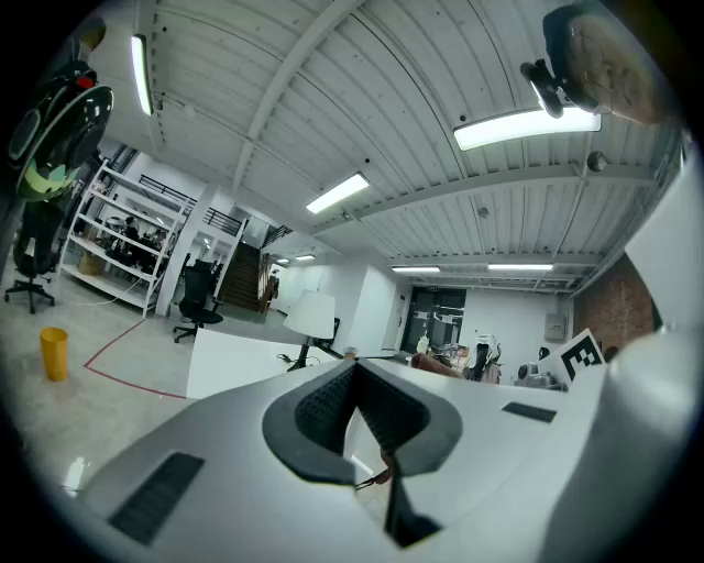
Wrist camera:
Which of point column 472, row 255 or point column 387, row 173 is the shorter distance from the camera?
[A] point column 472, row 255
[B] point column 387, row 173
[B] point column 387, row 173
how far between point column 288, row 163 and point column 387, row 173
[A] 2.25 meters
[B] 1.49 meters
[B] 1.49 meters
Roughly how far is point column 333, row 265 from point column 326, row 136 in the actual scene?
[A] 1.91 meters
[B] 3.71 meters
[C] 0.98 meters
[B] 3.71 meters
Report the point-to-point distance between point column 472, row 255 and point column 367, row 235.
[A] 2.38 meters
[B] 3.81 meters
[A] 2.38 meters
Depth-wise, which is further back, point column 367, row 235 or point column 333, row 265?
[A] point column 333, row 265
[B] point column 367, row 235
[A] point column 333, row 265
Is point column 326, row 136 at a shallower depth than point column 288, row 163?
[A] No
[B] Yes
[B] Yes
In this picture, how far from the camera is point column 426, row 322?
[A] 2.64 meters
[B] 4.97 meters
[B] 4.97 meters
